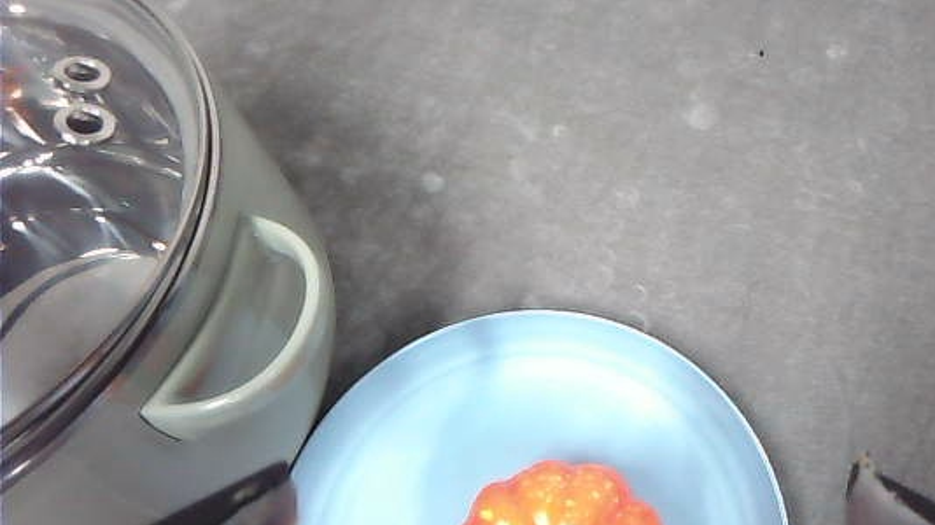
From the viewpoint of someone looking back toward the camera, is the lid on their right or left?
Right.

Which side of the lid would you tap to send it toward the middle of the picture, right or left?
Left.

